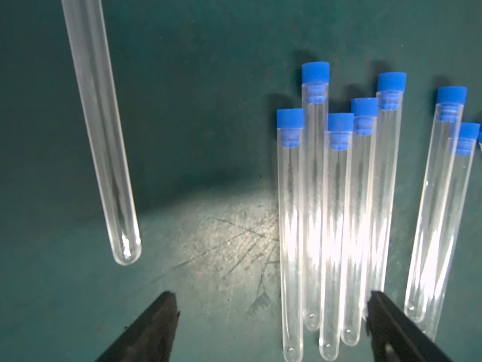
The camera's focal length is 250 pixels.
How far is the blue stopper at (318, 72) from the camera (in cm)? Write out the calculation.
Physical span ≈ 1.5 cm
Opposite edges: (302, 73), (329, 72)
Span in pixels = √((329 − 302)² + (73 − 72)²) = 27 px
Distance = focal length × physical span ÷ span in pixels = 250 × 1.5 ÷ 27 = 13.9 cm
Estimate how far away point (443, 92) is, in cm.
16.0
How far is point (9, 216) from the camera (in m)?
0.122
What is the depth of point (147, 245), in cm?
13.9
